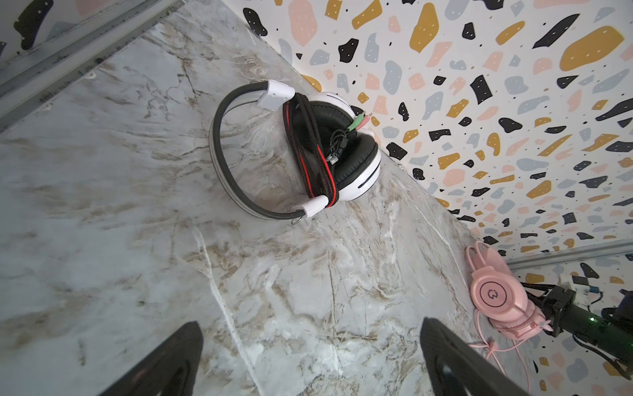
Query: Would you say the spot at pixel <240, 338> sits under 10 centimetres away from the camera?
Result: nope
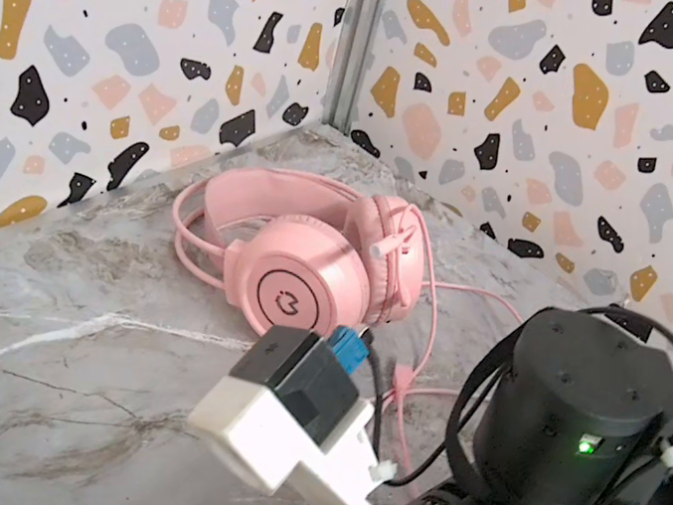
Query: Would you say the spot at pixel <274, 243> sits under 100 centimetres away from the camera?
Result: yep
